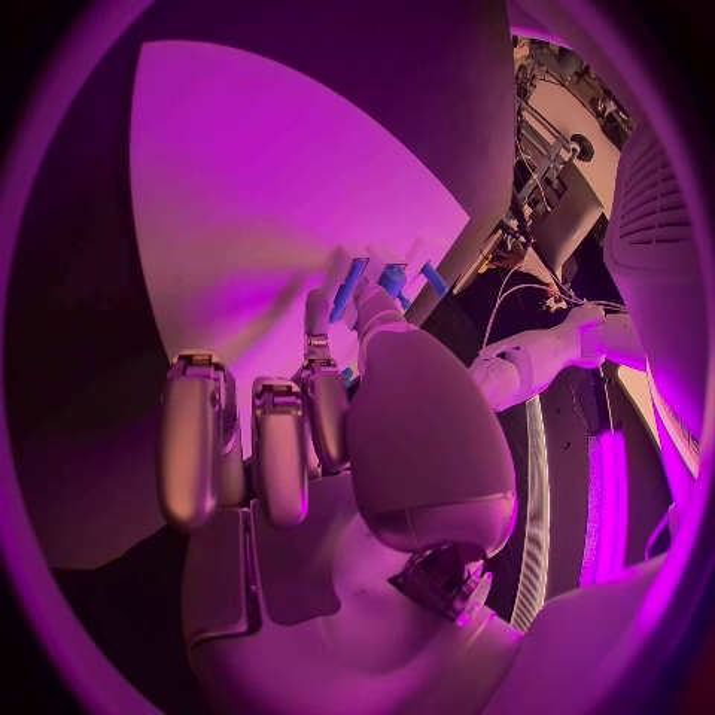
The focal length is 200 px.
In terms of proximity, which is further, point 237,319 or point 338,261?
point 338,261

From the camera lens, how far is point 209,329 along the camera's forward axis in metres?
0.093

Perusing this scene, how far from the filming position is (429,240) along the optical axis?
22.0 cm

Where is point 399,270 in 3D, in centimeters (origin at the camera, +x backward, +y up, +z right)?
(-16.3, 5.9, 4.1)

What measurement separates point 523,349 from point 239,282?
46.6 centimetres

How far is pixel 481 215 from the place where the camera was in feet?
1.057

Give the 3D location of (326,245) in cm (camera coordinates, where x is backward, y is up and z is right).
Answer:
(-11.8, 5.6, -1.6)

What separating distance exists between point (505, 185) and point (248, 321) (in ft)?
1.683

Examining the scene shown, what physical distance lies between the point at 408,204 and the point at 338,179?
8.1cm

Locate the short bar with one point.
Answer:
(393, 279)

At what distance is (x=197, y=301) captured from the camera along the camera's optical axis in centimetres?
7.7

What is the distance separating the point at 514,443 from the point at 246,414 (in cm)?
253.4

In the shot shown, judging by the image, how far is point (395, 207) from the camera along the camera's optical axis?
135mm

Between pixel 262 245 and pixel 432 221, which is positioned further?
pixel 432 221

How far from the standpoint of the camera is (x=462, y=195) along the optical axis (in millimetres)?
200

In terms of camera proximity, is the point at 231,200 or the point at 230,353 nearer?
the point at 231,200

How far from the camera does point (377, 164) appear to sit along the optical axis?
9.5 cm

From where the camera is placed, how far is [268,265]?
97 mm
